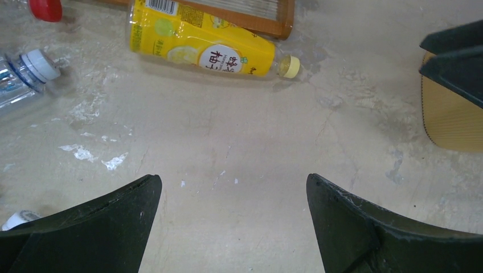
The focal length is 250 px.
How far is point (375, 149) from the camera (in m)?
0.401
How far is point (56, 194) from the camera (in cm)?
28.2
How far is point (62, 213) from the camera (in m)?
0.085
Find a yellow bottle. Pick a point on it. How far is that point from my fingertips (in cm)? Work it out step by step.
Where the fingertips would meet: pixel (232, 178), depth ≈ 14.8 cm
Yellow bottle: pixel (204, 49), depth ≈ 28.2 cm
Forward = object depth - fingertip depth = 28.2 - 14.8 = 13.4 cm
Right of the fingertips ≈ -3.9 cm
Down from the fingertips ≈ -12.8 cm
Total distance = √(forward² + right² + down²) = √(13.4² + (-3.9)² + (-12.8)²) = 18.9 cm
